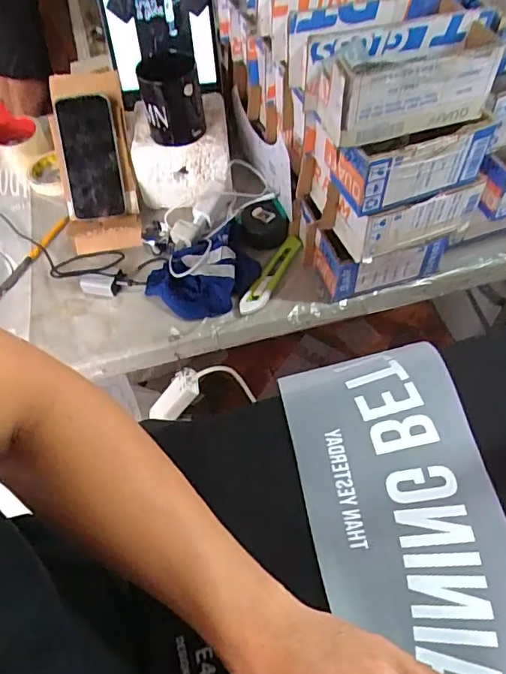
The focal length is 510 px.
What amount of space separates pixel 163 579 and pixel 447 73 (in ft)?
1.55

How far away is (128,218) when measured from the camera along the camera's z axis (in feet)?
2.54

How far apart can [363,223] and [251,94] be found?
31.4cm

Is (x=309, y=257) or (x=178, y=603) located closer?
(x=178, y=603)

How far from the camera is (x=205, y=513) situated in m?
0.34

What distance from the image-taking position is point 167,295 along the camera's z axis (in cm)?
71.4

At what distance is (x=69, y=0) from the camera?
59.15 inches

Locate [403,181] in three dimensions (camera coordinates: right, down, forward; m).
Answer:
(0.159, -0.165, 0.537)

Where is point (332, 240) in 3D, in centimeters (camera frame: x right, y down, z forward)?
(10.6, -12.8, 67.4)

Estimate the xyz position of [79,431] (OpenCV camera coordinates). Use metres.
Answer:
(-0.104, 0.057, 0.304)

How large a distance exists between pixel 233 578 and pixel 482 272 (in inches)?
23.29

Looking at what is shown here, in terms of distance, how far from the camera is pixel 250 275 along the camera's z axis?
0.71 m

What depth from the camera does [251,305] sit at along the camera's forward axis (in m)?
0.69

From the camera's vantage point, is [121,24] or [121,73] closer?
[121,24]

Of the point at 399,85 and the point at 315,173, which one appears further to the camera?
the point at 315,173

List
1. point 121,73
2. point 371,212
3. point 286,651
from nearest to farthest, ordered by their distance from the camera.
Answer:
point 286,651 < point 371,212 < point 121,73

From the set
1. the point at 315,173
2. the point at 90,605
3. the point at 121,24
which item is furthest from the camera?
the point at 121,24

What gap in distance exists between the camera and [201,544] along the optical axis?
32.3 cm

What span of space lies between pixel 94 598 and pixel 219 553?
0.366ft

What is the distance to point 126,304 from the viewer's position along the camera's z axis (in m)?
0.72

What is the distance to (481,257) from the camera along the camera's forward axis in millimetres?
731

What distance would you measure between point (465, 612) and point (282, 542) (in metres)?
0.14

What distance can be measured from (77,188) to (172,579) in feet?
2.17
